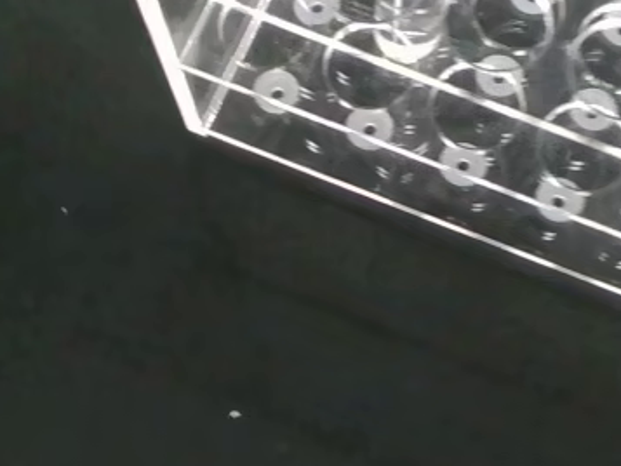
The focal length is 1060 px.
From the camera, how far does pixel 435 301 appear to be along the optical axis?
24.6 cm

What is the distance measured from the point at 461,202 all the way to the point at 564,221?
25mm

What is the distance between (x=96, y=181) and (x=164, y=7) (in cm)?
6.3

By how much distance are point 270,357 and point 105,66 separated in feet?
0.274

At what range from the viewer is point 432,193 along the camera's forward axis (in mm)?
252

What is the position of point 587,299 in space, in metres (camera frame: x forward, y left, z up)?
(0.244, -0.065, -0.016)

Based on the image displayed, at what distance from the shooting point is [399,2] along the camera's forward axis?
0.791 feet

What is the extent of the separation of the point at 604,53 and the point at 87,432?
0.148 m

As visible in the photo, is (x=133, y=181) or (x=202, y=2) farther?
(x=133, y=181)

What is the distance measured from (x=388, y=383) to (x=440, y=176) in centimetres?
5.1

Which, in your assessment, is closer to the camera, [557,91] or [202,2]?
[202,2]

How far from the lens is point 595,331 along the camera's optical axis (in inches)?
9.53

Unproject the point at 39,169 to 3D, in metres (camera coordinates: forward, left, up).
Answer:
(0.259, 0.064, 0.015)

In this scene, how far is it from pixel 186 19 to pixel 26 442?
3.88 inches

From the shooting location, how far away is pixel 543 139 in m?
0.251

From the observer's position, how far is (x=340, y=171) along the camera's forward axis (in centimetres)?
25.5

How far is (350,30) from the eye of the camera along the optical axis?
10.30 inches

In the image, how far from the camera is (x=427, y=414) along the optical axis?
238 millimetres

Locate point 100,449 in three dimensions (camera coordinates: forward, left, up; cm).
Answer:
(23.8, 4.6, -4.8)

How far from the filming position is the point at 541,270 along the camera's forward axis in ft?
0.810
